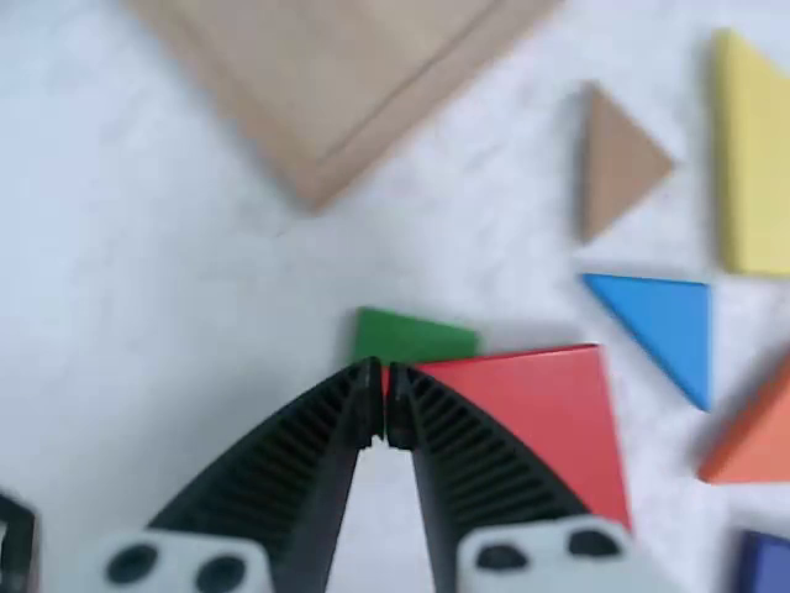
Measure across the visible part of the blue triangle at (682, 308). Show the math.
True size ≈ 2.7 cm
Edges: (641, 346), (710, 284)
Size in pixels = √((710 - 641)² + (346 - 284)²) = 93 px
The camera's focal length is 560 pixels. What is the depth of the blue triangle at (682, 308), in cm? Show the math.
Depth = focal length × true size / size in pixels = 560 × 2.7 / 93 = 16.3 cm
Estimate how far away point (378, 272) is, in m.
0.187
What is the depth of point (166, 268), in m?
0.195
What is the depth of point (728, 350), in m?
0.173
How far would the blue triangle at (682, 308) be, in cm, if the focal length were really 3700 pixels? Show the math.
Depth = focal length × true size / size in pixels = 3700 × 2.7 / 93 = 107.4 cm
